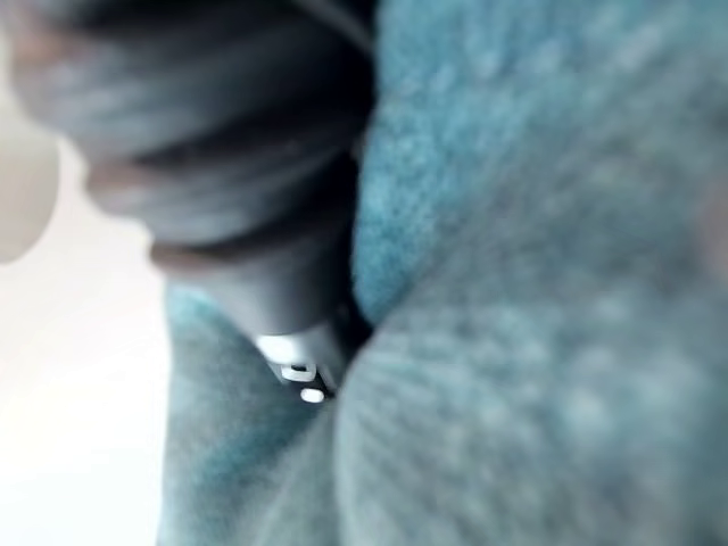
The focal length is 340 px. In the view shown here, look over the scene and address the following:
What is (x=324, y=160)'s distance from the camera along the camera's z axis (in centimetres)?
6.5

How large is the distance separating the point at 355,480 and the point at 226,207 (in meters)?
0.055

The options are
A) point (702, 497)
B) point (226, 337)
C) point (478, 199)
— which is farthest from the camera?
point (226, 337)

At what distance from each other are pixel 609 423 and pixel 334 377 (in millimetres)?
61

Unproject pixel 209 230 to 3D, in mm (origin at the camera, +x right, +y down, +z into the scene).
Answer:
(-27, -10, 64)

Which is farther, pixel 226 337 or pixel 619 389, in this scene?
pixel 226 337

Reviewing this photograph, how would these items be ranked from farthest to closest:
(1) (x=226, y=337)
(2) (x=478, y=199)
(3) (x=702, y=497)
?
1. (1) (x=226, y=337)
2. (2) (x=478, y=199)
3. (3) (x=702, y=497)

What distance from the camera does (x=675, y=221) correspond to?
0.117 feet

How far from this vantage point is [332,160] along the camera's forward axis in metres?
0.066

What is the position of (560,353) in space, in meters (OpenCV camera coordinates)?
(0.026, 0.008, 0.042)

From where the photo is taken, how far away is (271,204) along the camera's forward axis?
6.3cm

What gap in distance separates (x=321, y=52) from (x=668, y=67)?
0.050m

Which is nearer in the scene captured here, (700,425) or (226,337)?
(700,425)

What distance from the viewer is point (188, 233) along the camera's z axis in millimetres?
65

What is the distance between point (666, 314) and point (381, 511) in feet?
0.160

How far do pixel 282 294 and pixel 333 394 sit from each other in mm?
34

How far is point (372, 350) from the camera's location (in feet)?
0.224

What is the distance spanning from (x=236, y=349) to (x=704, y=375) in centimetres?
9.1

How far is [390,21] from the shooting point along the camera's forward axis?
6.3cm

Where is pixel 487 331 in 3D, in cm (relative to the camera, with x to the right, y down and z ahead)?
(1.9, 0.6, 4.8)

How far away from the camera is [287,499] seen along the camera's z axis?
72 millimetres

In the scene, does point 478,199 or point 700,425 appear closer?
point 700,425

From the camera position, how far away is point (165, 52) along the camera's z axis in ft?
0.164
